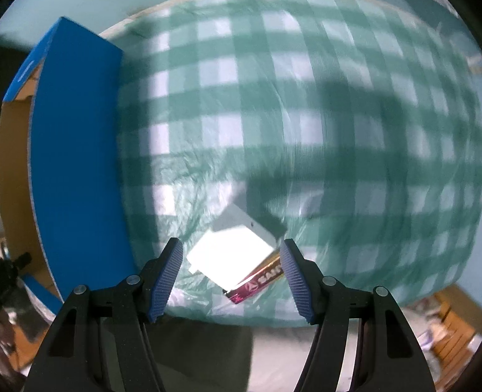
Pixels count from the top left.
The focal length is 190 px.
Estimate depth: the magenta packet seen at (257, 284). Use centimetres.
Close to 16.5cm.

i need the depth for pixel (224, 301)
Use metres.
0.183m from the camera.

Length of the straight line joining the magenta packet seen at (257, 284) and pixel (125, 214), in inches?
It comes to 6.2in.

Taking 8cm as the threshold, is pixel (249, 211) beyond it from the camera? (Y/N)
Y.

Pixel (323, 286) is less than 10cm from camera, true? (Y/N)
Y.

